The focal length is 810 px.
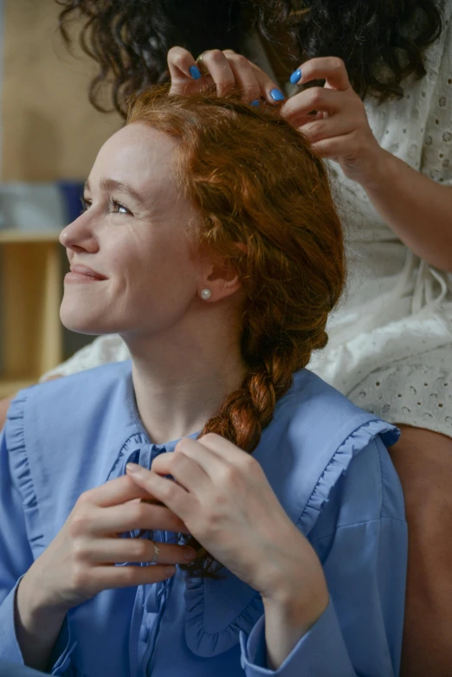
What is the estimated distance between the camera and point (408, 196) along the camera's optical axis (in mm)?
1057

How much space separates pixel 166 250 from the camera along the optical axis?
87 centimetres

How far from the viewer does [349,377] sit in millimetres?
1061

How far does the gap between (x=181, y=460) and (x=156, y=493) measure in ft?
0.13

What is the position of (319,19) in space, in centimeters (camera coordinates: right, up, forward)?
(13, 45, 116)

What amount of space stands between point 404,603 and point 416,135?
66 cm

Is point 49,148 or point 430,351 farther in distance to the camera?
point 49,148

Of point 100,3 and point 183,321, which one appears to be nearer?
point 183,321

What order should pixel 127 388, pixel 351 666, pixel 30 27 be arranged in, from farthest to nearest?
pixel 30 27, pixel 127 388, pixel 351 666

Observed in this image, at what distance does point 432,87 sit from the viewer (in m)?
1.17

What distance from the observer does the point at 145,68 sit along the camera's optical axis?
1.31 m

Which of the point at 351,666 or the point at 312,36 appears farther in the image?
the point at 312,36

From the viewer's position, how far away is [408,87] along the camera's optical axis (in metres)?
1.19

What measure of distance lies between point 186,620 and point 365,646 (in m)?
0.19

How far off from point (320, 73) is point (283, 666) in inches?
26.1

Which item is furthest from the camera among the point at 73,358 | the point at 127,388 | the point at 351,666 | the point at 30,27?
the point at 30,27

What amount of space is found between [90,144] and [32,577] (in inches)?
87.6

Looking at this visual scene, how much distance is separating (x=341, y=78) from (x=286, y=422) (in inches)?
16.8

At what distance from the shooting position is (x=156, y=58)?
1311 mm

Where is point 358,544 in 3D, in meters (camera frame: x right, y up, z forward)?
(0.14, -0.21, 0.84)

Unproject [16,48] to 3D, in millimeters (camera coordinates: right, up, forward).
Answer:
(-718, 994, 2793)

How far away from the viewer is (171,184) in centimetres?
87

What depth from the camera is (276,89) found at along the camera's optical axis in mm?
1021
